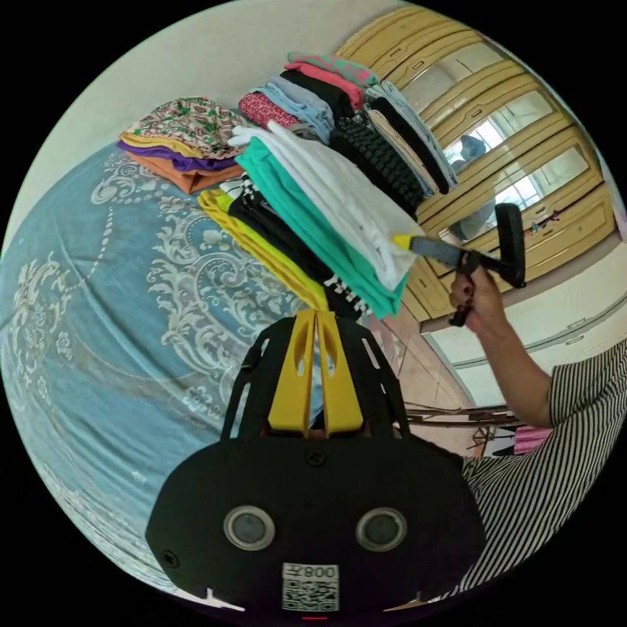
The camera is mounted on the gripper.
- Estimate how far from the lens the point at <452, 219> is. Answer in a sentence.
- Its depth is about 0.853m.
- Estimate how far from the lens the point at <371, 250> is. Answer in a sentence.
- Its depth is about 0.265m.
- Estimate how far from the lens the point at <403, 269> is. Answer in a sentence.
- Its depth is about 0.286m.
